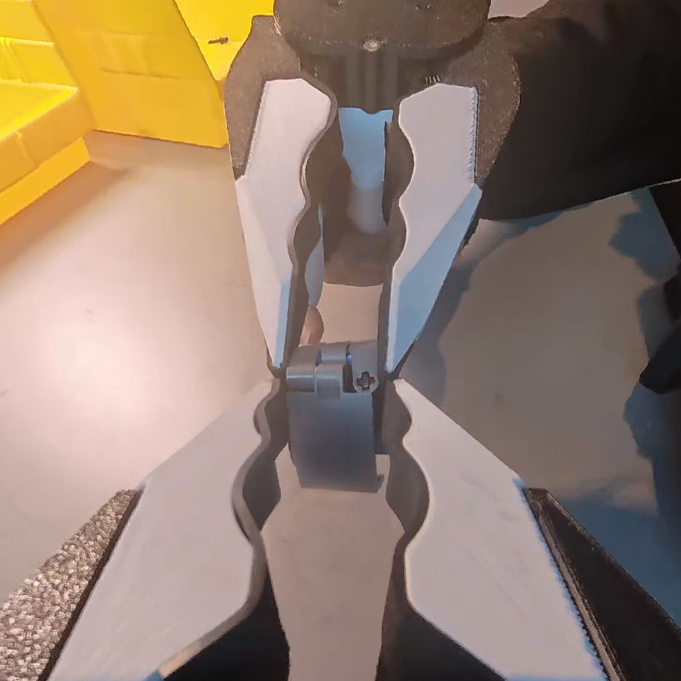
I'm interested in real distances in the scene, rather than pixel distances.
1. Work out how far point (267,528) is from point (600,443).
14.5 centimeters
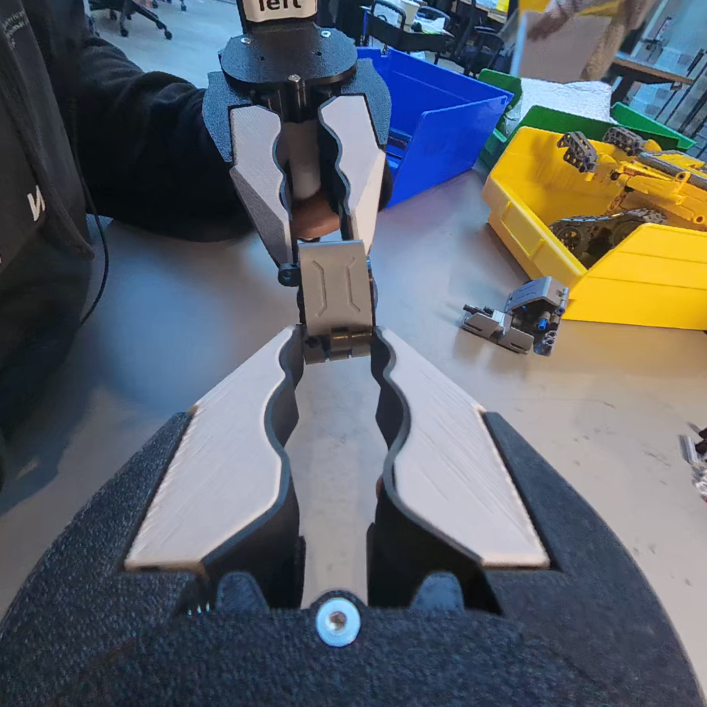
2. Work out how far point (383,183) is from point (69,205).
18.8 centimeters
